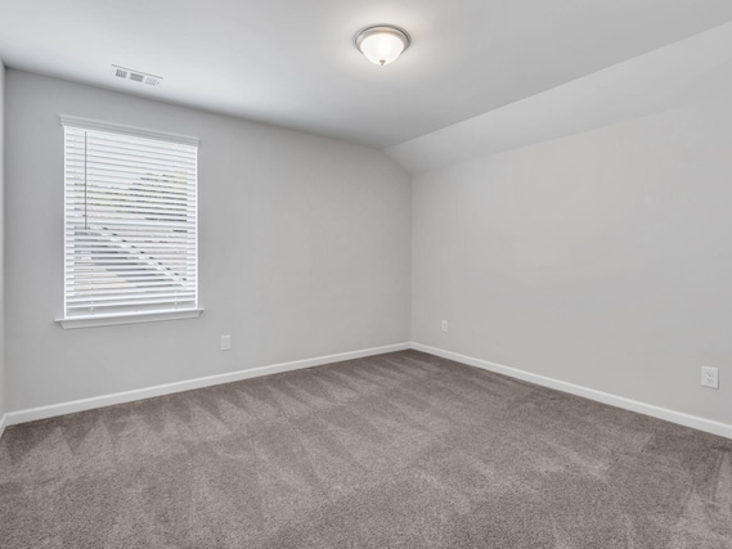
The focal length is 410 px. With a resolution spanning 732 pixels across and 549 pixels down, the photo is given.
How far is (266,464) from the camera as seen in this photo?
2265 mm

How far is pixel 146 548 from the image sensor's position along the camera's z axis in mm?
1608

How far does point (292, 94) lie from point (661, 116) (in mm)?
2695

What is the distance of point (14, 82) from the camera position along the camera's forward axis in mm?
2773

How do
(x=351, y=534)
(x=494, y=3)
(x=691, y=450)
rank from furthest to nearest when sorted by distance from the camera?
(x=691, y=450)
(x=494, y=3)
(x=351, y=534)

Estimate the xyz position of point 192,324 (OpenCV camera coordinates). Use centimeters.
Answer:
(-151, 43, 353)

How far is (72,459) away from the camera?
2.32m

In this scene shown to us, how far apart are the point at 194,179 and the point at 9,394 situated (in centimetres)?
203

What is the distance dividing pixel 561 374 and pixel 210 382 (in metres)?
3.10

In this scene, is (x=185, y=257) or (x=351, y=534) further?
(x=185, y=257)

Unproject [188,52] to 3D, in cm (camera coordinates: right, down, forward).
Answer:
(-109, -137, 250)

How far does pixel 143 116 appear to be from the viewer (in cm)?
324

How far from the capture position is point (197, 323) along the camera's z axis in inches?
140

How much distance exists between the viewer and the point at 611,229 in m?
3.17

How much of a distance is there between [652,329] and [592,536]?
6.13ft

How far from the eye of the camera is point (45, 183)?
9.43 feet

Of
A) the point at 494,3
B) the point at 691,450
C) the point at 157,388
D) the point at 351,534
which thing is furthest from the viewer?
the point at 157,388

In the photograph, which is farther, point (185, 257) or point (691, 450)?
point (185, 257)

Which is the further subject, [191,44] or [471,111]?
[471,111]

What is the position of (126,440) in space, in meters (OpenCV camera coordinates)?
(-1.51, 1.04, 2.56)

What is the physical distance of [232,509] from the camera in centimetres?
186

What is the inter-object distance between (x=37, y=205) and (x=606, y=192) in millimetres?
4217

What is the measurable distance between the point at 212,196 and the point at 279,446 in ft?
7.29
